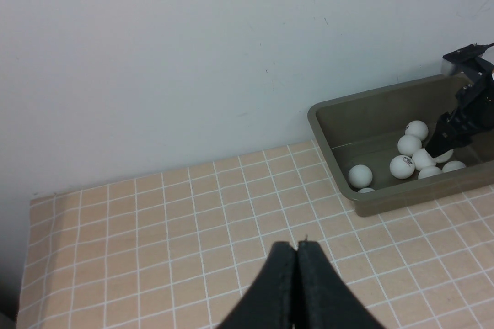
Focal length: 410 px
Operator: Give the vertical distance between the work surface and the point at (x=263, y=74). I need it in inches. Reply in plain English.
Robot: Measured up from the work surface, the point at (x=263, y=74) is at 6.6 inches.
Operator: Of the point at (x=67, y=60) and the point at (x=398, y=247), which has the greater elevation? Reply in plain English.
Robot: Of the point at (x=67, y=60) and the point at (x=398, y=247), the point at (x=67, y=60) is higher.
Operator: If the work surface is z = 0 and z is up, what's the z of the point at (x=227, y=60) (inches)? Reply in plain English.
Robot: Measured up from the work surface, the point at (x=227, y=60) is at 8.1 inches.
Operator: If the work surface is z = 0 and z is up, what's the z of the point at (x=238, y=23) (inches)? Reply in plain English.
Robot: Relative to the work surface, the height of the point at (x=238, y=23) is 10.3 inches.
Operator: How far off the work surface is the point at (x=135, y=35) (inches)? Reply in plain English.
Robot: Measured up from the work surface, the point at (x=135, y=35) is at 10.8 inches.
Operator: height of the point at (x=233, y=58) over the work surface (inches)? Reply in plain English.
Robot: Relative to the work surface, the height of the point at (x=233, y=58) is 8.2 inches.
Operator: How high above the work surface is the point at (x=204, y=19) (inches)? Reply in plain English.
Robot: Relative to the work surface, the height of the point at (x=204, y=19) is 11.0 inches.
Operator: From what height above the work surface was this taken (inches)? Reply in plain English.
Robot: The camera is 22.0 inches above the work surface.
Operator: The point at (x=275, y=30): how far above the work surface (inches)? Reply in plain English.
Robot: The point at (x=275, y=30) is 9.5 inches above the work surface.
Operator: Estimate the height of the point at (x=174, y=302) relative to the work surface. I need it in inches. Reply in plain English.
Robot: Measured up from the work surface, the point at (x=174, y=302) is at 0.0 inches.
